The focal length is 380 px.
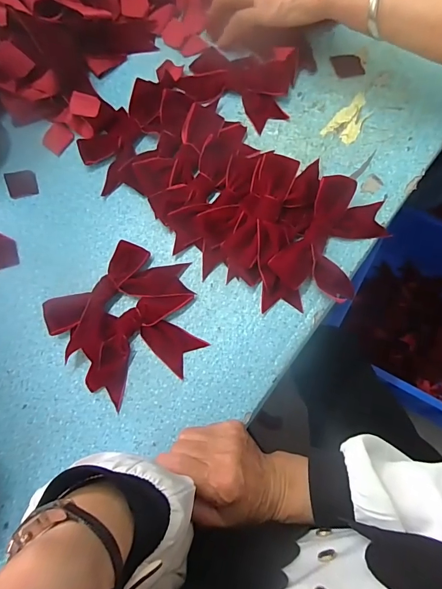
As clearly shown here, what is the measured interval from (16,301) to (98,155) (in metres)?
0.184

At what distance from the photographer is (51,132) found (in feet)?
1.469

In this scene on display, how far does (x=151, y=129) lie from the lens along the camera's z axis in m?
0.444

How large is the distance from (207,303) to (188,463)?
15.2 cm

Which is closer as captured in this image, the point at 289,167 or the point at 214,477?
the point at 214,477

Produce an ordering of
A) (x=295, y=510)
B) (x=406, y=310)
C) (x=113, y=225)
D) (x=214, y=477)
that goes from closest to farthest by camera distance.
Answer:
(x=214, y=477)
(x=295, y=510)
(x=113, y=225)
(x=406, y=310)

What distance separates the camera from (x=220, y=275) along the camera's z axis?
393 mm

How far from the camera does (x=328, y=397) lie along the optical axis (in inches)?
39.80

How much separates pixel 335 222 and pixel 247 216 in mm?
90

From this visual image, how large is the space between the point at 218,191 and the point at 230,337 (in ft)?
0.529

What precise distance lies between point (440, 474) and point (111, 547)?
26.7 cm

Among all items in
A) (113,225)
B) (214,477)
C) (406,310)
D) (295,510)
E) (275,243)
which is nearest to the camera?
(214,477)

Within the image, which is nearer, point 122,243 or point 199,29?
point 122,243

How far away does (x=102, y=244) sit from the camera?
41.0 centimetres

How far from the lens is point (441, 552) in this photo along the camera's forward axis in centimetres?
25.3

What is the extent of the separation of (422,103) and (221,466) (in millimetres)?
443

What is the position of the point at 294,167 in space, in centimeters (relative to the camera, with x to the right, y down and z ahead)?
(7.7, -13.3, 39.0)

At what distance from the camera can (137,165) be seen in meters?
0.408

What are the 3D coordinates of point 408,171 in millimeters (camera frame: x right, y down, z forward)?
(207, -136, 411)

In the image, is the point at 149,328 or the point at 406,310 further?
the point at 406,310

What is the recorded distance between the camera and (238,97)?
44.7 centimetres

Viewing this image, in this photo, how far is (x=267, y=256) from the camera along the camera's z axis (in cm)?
37.6

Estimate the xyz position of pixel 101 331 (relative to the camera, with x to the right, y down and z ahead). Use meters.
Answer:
(-0.117, 0.036, 0.372)
